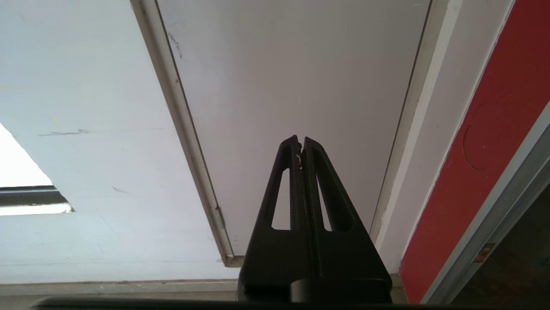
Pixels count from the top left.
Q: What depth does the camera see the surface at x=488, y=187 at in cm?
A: 56
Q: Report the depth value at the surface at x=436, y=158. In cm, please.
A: 71
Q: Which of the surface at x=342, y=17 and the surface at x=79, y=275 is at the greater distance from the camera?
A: surface at x=79, y=275
